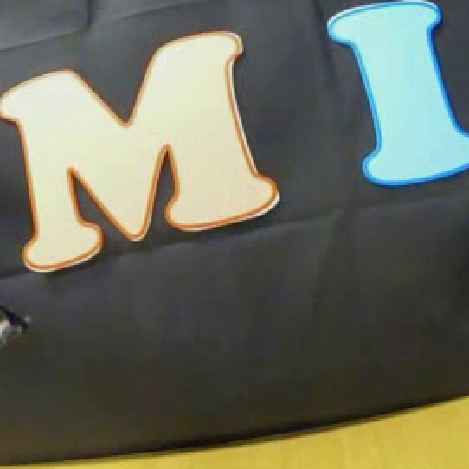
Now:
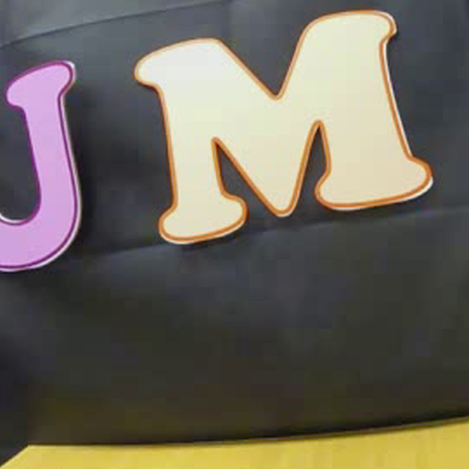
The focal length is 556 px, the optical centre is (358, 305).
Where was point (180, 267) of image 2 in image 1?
[46, 293]
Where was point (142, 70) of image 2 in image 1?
[4, 105]
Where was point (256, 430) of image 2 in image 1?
[134, 447]
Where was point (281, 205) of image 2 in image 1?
[134, 229]
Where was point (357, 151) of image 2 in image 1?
[204, 172]
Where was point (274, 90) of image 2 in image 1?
[124, 118]
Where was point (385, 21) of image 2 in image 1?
[231, 41]
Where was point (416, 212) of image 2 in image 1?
[265, 227]
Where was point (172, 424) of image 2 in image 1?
[56, 446]
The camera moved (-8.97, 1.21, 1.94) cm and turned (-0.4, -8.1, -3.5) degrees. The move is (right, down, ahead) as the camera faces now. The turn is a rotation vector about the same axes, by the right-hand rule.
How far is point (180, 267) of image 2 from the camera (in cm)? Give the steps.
In image 1: (46, 293)
Lens distortion: too large to triangulate
Estimated depth ≈ 71.6 cm
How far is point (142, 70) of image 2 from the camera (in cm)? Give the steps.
In image 1: (4, 105)
Lens distortion: too large to triangulate
Estimated depth ≈ 66.6 cm
